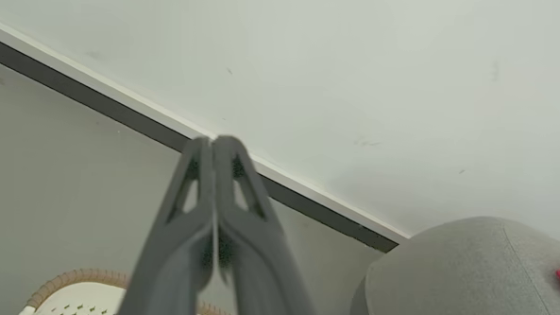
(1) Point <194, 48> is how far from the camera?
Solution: 27.8 in from the camera.
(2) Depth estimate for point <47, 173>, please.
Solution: I'd estimate 24.9 in.
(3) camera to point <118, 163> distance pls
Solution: Point <118, 163> sits about 29.0 in away.
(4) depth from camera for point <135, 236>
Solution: I'd estimate 26.5 in.
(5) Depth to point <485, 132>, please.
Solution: Close to 34.1 in.
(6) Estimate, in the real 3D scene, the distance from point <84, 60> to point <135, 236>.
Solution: The distance is about 11.6 in.
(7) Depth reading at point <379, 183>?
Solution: Point <379, 183> sits about 36.7 in away.
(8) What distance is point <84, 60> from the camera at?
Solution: Somewhere near 27.7 in.
